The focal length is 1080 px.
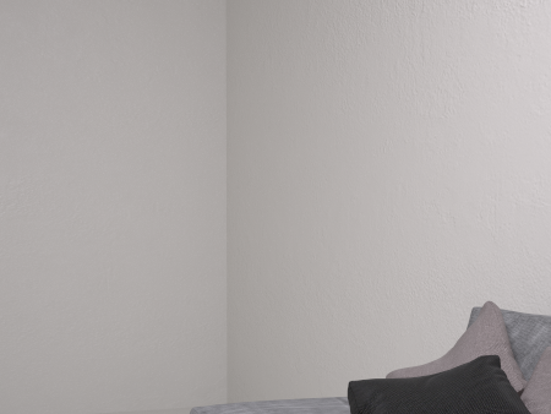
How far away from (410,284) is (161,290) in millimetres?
2373

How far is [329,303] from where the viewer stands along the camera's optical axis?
4.98m

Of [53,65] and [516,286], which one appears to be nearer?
[516,286]

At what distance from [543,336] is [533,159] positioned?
2.66ft

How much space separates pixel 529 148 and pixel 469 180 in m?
0.39

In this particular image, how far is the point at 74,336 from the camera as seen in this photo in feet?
20.0

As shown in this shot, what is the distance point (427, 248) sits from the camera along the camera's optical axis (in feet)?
13.5

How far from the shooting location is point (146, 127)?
6286 millimetres

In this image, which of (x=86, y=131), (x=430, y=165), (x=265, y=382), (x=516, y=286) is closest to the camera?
(x=516, y=286)

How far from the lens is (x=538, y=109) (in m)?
3.44

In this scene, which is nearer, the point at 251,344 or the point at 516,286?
the point at 516,286

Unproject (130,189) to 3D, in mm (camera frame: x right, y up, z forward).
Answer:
(-817, 96, 6243)

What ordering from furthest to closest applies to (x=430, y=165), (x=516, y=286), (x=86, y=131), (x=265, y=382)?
(x=86, y=131) → (x=265, y=382) → (x=430, y=165) → (x=516, y=286)

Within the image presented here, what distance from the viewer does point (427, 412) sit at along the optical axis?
248 centimetres

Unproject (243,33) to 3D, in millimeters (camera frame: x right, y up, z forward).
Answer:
(-177, 964, 6185)

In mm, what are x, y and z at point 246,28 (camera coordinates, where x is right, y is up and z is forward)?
(-155, 981, 6123)

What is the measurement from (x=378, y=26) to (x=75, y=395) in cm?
283

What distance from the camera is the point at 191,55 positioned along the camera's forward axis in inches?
252

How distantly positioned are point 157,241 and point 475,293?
287 cm

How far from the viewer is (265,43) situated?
584cm

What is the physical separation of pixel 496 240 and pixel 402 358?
84 centimetres

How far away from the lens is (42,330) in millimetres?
6044

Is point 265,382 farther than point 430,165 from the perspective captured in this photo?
Yes
